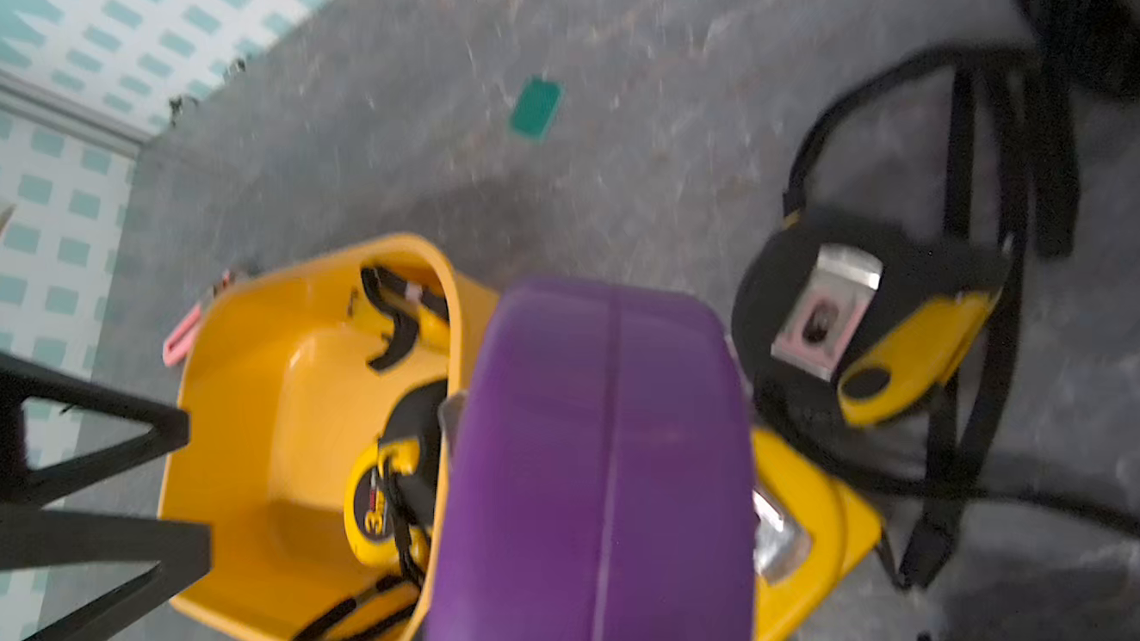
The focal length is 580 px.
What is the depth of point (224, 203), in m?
0.545
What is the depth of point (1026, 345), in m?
0.167
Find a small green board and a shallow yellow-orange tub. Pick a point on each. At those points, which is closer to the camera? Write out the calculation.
Small green board: at (542, 94), depth ≈ 31.0 cm
Shallow yellow-orange tub: at (284, 395), depth ≈ 39.9 cm
Comparison: 31.0 < 39.9
Closer to the camera: small green board
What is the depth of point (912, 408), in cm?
16.5
